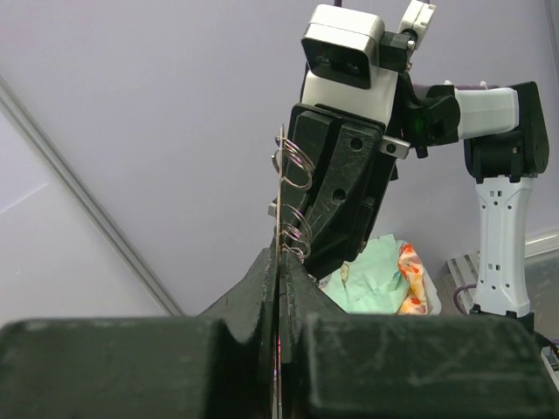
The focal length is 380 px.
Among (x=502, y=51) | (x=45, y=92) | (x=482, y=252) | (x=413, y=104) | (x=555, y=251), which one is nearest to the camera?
(x=413, y=104)

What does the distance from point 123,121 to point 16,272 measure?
0.371 metres

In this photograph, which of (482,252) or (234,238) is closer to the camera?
(482,252)

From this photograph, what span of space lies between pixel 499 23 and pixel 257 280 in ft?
2.470

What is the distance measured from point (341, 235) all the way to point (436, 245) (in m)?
0.692

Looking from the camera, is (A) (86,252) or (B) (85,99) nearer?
(B) (85,99)

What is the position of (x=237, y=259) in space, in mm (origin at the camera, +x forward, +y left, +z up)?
(963, 107, -128)

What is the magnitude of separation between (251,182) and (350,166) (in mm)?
639

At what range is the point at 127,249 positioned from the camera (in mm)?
976

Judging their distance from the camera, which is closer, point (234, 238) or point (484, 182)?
point (484, 182)

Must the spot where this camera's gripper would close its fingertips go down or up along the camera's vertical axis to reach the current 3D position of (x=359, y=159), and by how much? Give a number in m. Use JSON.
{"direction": "up", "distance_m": 0.049}

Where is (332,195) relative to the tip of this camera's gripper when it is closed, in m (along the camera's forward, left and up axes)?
(0.081, -0.033, 0.028)

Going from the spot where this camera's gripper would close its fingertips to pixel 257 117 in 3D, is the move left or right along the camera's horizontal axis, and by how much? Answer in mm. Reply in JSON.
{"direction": "left", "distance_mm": 45}

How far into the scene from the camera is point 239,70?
2.444ft

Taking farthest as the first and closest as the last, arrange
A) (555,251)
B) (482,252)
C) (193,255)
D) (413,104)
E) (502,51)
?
(193,255), (555,251), (502,51), (482,252), (413,104)

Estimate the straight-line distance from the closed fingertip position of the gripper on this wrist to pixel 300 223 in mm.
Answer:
79

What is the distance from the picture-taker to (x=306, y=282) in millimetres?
104

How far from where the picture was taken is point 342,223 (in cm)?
25.4

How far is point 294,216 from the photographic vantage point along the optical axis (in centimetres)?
22.8

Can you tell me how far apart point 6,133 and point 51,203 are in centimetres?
17.1

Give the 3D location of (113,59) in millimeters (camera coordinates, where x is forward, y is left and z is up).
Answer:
(768, 336, 305)

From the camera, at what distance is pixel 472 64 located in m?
0.684

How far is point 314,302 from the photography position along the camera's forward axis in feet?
0.291

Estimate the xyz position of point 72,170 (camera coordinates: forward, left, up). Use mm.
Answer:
(903, 494, 93)

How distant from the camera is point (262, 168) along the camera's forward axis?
0.837 metres

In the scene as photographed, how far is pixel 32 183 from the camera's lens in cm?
81.9

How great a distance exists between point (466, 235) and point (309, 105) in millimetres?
732
